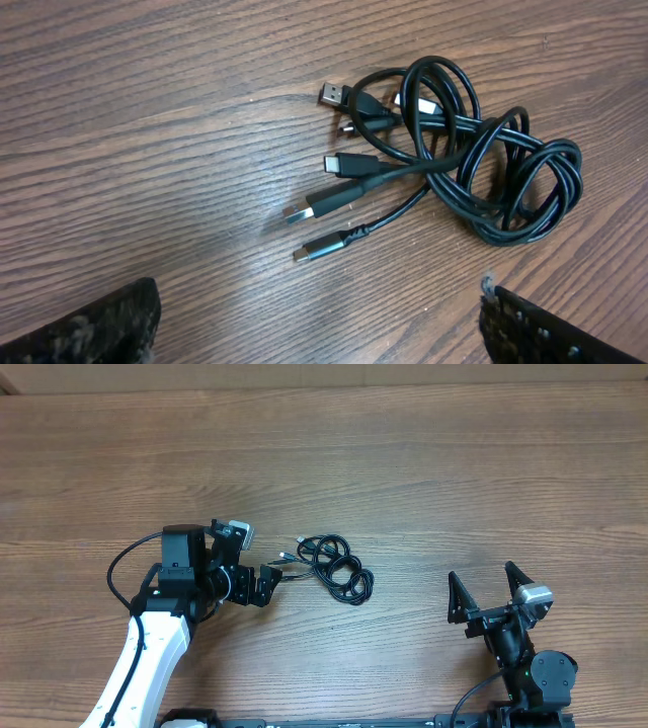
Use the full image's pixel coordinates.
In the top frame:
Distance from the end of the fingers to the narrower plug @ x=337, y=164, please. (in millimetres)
about 72 mm

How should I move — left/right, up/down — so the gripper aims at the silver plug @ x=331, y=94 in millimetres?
right 5 mm; up 31 mm

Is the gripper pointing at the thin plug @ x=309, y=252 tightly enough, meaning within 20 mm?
no

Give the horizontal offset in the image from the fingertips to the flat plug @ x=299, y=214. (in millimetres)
left 11 mm

